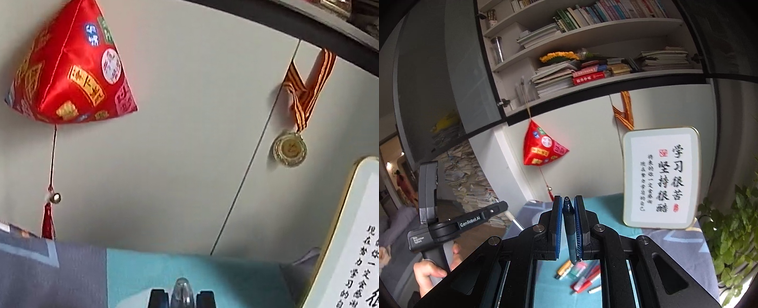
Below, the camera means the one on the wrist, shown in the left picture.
the surface at (217, 26) z distance from camera	19.6 in
range the surface at (230, 215) to the surface at (217, 26)	14.9 in
est. distance the surface at (31, 63) to the surface at (356, 31)	21.3 in
measured distance the surface at (273, 242) to the surface at (82, 188)	17.3 in
the surface at (230, 215) camera range	26.6 in
nearer the camera, the surface at (356, 31) or the surface at (273, 242)	the surface at (356, 31)
